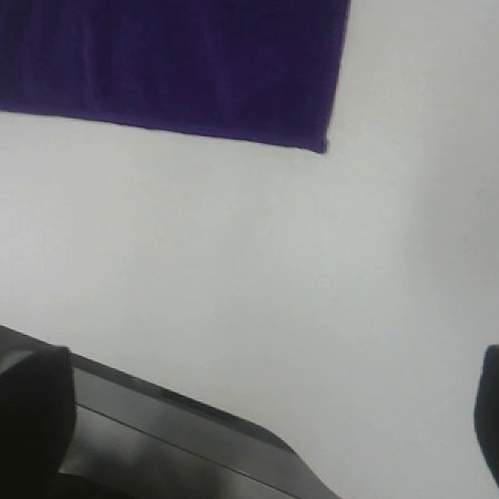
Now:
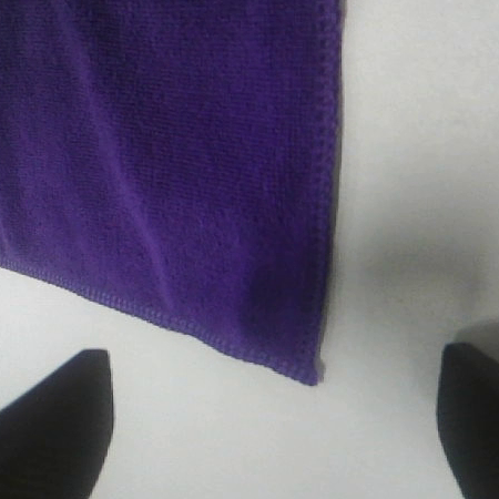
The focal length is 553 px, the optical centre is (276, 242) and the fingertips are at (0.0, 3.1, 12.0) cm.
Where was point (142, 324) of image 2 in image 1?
[202, 139]
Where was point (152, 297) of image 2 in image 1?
[214, 119]
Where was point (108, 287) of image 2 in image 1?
[178, 117]
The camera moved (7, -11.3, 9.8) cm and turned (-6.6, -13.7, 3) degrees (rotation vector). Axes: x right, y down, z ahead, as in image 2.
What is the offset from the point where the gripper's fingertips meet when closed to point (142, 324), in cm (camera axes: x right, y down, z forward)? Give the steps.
In image 1: (202, 139)
Lens distortion: small
Without the rotation = (202, 139) rotated by (6.6, 13.7, -3) degrees = (328, 72)
Disparity in y = 72 - 324 = -252 px
Pixels from centre = 72 - 242 = -170 px
Depth = (focal length × move down - pixels from centre × move ahead) / disparity = (553 × (-11.3) - (-170) × 9.8) / (-252) = (-6248.9 - (-1666)) / (-252) = -4582.9 / (-252) = 18.2 cm
Right of the camera = (x - centre x) × depth / focal length = (142 - 276) × 18.2 / 553 = -4.4 cm
Down from the camera = (y - centre y) × depth / focal length = (324 - 242) × 18.2 / 553 = 2.7 cm
From the fingertips = (right, down, depth) - fingertips = (-4.4, 2.7, 18.2) - (0.0, 3.1, 12.0) = (-4.4, -0.4, 6.2) cm
Between the fingers? no
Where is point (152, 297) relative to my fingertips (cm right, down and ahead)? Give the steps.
In image 1: (214, 119)
Lens distortion: small
Without the rotation = (214, 119) rotated by (6.6, 13.7, -3) degrees = (339, 50)
Disparity in y = 50 - 297 = -247 px
Pixels from centre = 50 - 242 = -192 px
Depth = (focal length × move down - pixels from centre × move ahead) / disparity = (553 × (-11.3) - (-192) × 9.8) / (-247) = (-6248.9 - (-1881.6)) / (-247) = -4367.3 / (-247) = 17.7 cm
Right of the camera = (x - centre x) × depth / focal length = (152 - 276) × 17.7 / 553 = -4.0 cm
Down from the camera = (y - centre y) × depth / focal length = (297 - 242) × 17.7 / 553 = 1.8 cm
From the fingertips = (right, down, depth) - fingertips = (-4.0, 1.8, 17.7) - (0.0, 3.1, 12.0) = (-4.0, -1.3, 5.7) cm
Between the fingers? no
